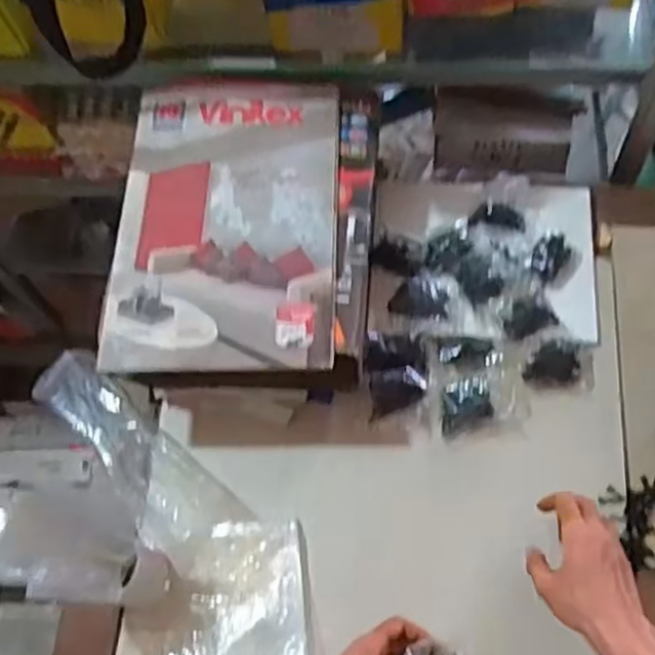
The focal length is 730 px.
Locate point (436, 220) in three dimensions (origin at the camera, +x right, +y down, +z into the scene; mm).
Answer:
(125, -121, 836)

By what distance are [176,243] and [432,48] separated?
45.2 centimetres

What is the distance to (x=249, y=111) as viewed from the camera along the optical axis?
80.4cm

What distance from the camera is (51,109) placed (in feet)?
3.37

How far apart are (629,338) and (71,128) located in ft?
2.50

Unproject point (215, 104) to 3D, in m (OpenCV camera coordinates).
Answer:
(-0.116, -0.234, 0.810)

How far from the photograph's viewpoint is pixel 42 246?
4.665ft

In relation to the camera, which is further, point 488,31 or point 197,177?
point 488,31

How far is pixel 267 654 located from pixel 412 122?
975 millimetres

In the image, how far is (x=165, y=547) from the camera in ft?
2.25

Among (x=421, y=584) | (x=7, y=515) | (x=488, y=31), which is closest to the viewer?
(x=421, y=584)

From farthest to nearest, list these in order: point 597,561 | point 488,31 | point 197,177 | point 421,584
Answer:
1. point 488,31
2. point 197,177
3. point 421,584
4. point 597,561

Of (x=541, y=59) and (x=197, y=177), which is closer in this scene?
(x=197, y=177)

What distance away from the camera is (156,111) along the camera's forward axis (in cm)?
81.2

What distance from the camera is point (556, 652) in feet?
2.12

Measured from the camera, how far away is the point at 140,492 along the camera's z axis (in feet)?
2.38

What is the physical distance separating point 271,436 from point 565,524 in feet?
0.95

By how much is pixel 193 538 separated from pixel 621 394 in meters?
0.45

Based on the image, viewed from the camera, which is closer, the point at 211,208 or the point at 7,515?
the point at 211,208

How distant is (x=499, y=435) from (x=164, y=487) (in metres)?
0.33

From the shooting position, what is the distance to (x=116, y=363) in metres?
0.67

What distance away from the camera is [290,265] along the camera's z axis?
27.69 inches

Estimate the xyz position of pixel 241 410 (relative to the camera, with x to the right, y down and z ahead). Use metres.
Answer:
(-0.084, 0.083, 0.727)
